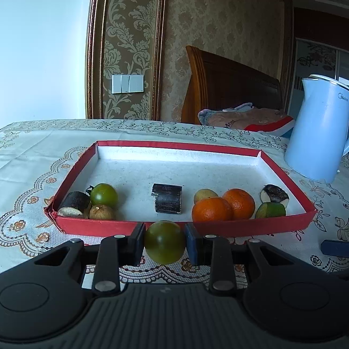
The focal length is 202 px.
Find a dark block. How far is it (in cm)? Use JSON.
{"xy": [167, 198], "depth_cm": 22.1}
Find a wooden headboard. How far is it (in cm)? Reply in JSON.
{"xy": [234, 86], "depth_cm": 134.5}
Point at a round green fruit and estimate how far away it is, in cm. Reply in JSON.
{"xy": [164, 236], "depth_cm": 13.1}
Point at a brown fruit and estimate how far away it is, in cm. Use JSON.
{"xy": [101, 212], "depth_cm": 19.3}
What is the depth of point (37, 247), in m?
0.168
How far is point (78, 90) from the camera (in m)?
0.747
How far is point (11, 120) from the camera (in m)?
0.643
